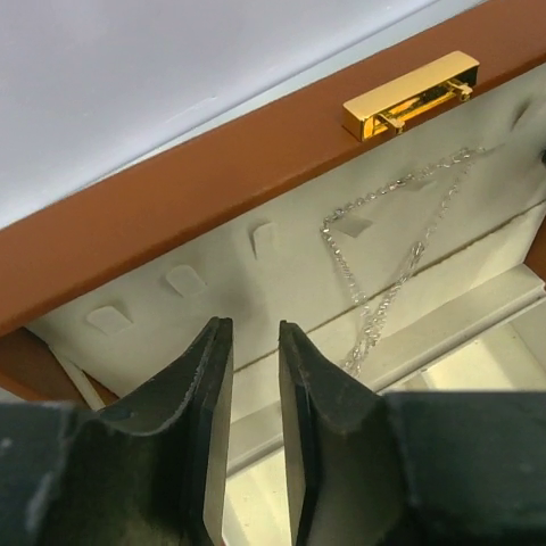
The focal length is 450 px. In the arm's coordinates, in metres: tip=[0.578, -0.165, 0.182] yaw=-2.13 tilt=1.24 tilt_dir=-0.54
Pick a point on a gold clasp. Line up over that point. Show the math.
Gold clasp: at (447, 79)
Going straight down, the gripper lands at: (268, 385)
Error right in the image ≈ 0.051 m
Error up in the image ≈ 0.049 m
Image right, in the arm's axes = (cos(yaw), sin(yaw)) = (cos(-2.13), sin(-2.13)) = (-0.531, -0.848)
Image up, in the arm's axes = (-sin(yaw), cos(yaw)) = (0.848, -0.531)
Move = error right × image right + error up × image up = 0.051 × (-0.531, -0.848) + 0.049 × (0.848, -0.531) = (0.014, -0.069) m
New position = tip + move = (0.578, -0.165) + (0.014, -0.069) = (0.592, -0.234) m
Distance to move = √(0.014² + (-0.069)²) = 0.070 m
Already lined up (within 0.02 m)? 0.070 ≥ 0.02, so no
